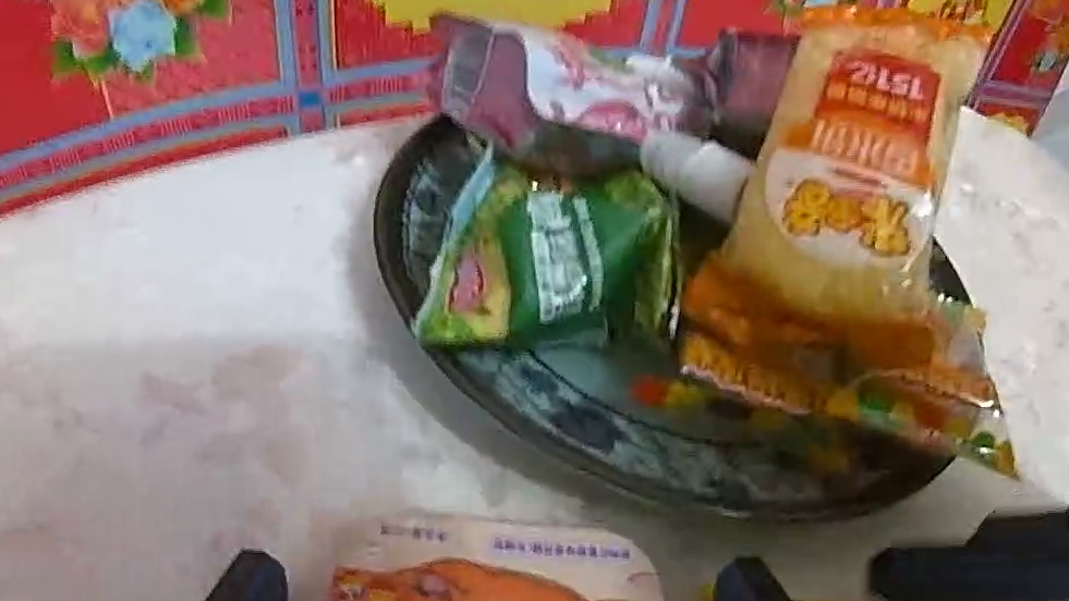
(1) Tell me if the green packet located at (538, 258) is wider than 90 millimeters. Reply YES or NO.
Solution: NO
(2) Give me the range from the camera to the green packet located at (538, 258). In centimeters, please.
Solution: 13.0 centimeters
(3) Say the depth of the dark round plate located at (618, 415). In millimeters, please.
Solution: 141 millimeters
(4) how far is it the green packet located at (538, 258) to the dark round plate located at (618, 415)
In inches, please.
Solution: 1.5 inches
